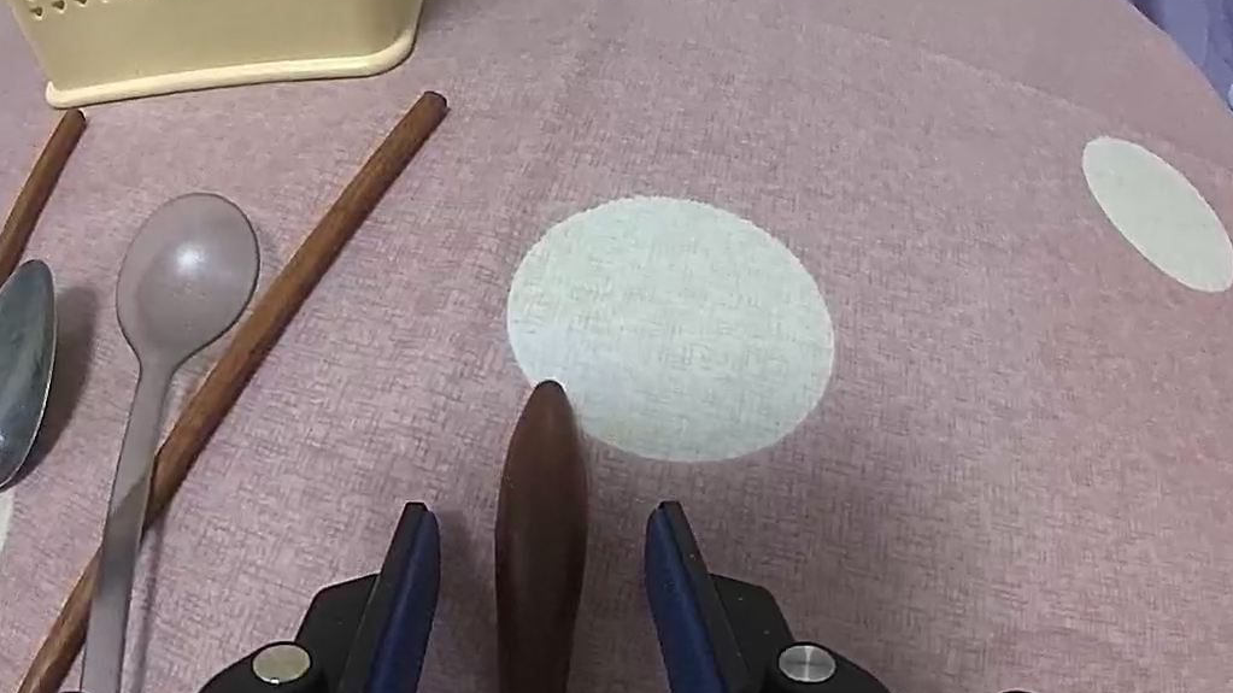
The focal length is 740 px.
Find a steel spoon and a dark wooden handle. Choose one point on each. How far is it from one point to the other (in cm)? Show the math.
Steel spoon: pixel (0, 393), depth: about 12.7 cm
Dark wooden handle: pixel (542, 486), depth: about 12.5 cm
Offset in the image plane: about 11.6 cm
Depth offset = 12.7 - 12.5 = 0.2 cm
Straight-line distance = sqrt(offset in the image plane^2 + depth offset^2) = sqrt(11.6^2 + 0.2^2) = 11.6 cm
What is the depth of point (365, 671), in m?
0.079
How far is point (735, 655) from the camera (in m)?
0.080
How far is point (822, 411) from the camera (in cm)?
14.4
